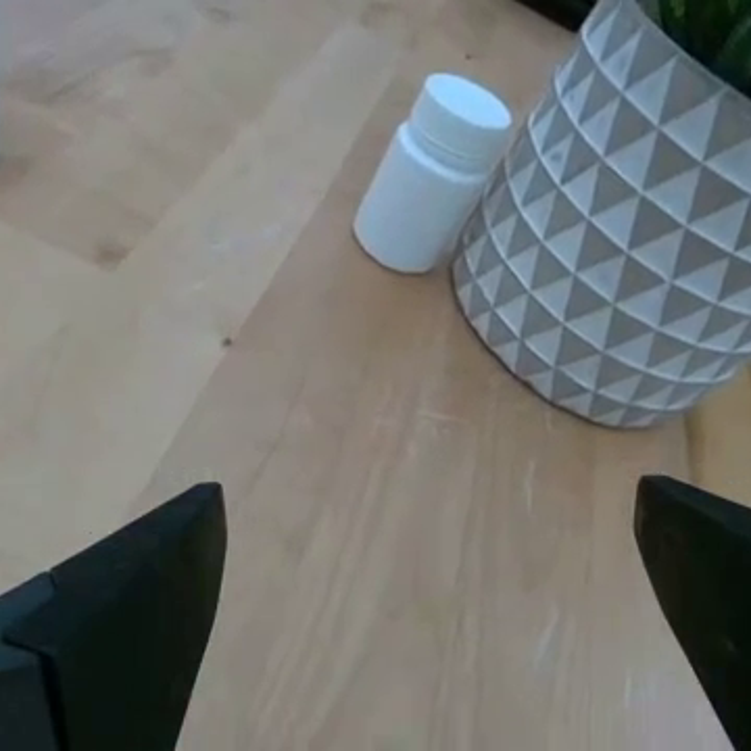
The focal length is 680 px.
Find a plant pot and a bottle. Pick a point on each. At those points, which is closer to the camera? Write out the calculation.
Plant pot: pixel (672, 226), depth ≈ 21.0 cm
Bottle: pixel (449, 142), depth ≈ 24.2 cm
Comparison: 21.0 < 24.2
Closer: plant pot
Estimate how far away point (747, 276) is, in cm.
21.2
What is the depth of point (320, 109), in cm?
34.8
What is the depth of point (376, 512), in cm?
20.7
